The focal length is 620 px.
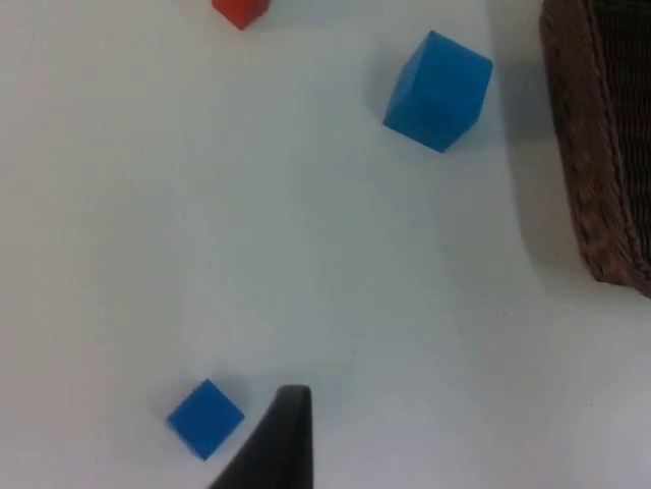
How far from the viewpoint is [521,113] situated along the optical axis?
1.582 feet

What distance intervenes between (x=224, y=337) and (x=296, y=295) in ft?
0.169

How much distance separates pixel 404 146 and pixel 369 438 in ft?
0.659

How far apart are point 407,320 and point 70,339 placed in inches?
7.93

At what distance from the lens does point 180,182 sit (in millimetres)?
387

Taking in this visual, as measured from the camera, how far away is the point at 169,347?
35.7 cm

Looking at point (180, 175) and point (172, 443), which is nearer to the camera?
point (172, 443)

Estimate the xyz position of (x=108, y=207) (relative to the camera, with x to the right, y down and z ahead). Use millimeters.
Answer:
(-130, -28, 370)

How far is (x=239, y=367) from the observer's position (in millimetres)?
365

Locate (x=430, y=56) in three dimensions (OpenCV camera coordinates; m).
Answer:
(0.066, -0.129, 0.408)

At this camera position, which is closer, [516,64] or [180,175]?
[180,175]

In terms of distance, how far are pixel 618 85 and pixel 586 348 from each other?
0.221 m

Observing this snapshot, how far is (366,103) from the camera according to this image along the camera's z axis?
444 millimetres

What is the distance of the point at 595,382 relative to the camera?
42.9cm

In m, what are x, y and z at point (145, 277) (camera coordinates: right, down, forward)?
(-0.107, 0.013, 0.364)

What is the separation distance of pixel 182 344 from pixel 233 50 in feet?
0.663

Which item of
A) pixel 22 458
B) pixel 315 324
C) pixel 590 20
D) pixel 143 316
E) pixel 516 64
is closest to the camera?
pixel 22 458

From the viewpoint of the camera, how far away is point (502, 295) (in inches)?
16.93

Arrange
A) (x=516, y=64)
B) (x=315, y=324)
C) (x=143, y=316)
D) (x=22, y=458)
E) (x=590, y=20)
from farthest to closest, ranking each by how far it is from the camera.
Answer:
(x=516, y=64)
(x=590, y=20)
(x=315, y=324)
(x=143, y=316)
(x=22, y=458)

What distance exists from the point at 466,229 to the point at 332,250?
10.1 centimetres

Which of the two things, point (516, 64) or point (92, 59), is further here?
point (516, 64)

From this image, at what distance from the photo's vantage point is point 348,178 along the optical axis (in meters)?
0.422

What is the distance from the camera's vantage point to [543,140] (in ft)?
1.577
